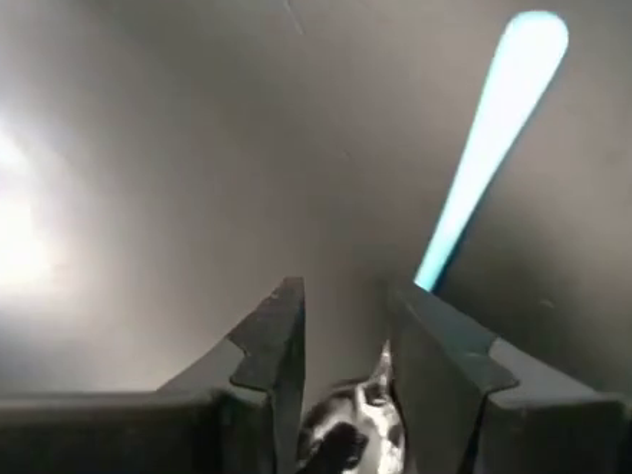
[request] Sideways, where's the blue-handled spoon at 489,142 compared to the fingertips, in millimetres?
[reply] right: 45 millimetres
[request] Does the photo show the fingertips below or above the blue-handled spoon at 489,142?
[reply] below
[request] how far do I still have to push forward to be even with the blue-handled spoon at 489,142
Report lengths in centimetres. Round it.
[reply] 5 centimetres
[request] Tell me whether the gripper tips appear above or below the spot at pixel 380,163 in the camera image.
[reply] below
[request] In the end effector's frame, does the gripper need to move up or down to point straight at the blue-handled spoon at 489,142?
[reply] up
